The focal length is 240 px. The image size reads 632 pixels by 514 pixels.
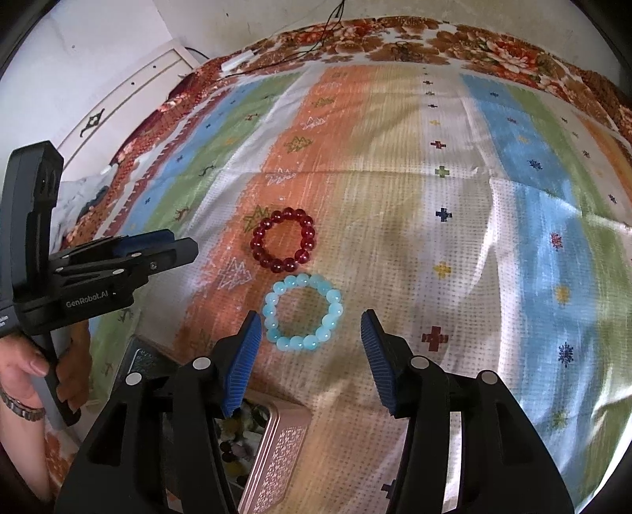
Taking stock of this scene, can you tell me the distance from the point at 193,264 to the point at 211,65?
102.7 centimetres

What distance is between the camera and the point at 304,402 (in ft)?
0.536

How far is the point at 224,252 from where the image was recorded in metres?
0.257

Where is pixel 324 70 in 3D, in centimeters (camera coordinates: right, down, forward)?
(2.3, -46.3, 46.7)

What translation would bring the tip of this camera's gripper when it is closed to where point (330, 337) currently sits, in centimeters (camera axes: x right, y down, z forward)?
(1.1, 2.5, 5.5)

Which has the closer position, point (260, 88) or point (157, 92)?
point (260, 88)

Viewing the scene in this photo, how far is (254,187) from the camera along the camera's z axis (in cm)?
29.8

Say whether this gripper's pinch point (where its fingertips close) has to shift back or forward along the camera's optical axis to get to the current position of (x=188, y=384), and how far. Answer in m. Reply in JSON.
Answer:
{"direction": "back", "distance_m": 0.066}

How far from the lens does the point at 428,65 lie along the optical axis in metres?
0.400

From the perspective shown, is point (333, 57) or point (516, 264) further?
point (333, 57)

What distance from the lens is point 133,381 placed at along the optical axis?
0.188 ft

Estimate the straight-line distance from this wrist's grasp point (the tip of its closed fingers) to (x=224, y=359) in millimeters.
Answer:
60

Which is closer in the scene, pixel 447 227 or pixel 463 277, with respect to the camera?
pixel 463 277

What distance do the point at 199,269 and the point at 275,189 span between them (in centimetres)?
13.1

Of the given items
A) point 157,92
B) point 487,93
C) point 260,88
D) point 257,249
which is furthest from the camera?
point 157,92

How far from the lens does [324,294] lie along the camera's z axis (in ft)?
0.663

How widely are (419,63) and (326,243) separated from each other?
1.829 ft

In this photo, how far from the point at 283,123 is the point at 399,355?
1.322 feet

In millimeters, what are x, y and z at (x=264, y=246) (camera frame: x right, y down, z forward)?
(-52, -13, 246)

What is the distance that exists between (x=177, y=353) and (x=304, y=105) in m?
0.437

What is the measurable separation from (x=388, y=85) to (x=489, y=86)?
0.790 feet

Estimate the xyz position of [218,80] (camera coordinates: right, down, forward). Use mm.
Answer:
(-362, -668, 673)

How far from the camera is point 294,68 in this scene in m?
0.528

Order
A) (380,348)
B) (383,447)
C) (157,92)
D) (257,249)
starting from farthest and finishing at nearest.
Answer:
(157,92), (257,249), (383,447), (380,348)

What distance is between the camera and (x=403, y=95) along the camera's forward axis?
0.334 m

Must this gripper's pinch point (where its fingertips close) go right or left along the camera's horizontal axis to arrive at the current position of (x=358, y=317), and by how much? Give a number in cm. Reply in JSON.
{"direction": "right", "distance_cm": 3.3}

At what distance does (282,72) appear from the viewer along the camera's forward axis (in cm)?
53.5
